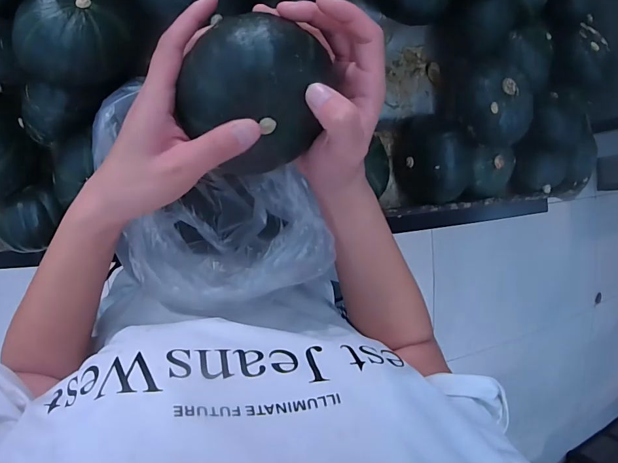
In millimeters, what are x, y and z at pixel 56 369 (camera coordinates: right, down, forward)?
(-190, 112, 255)

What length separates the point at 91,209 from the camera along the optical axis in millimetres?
225

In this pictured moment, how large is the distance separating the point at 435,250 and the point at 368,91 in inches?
55.05

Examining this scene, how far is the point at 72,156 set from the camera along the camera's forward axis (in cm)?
27.0

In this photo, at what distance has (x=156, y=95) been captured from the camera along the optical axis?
20.5cm

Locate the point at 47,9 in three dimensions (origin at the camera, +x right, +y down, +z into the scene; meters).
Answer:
(-0.163, -0.147, 0.192)

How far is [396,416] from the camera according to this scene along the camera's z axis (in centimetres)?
22.1

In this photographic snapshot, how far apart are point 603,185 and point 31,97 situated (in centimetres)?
259.1

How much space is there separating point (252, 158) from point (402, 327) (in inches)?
8.04

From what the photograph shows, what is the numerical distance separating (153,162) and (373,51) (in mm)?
146

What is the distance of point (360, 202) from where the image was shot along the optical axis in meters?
0.286

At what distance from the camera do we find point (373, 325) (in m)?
0.344

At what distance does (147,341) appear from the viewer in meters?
0.231

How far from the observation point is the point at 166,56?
199 millimetres

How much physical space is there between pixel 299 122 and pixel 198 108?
5.8cm

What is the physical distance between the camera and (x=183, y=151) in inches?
8.37

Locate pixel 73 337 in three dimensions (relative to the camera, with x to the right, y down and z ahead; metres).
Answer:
(-0.182, 0.088, 0.271)
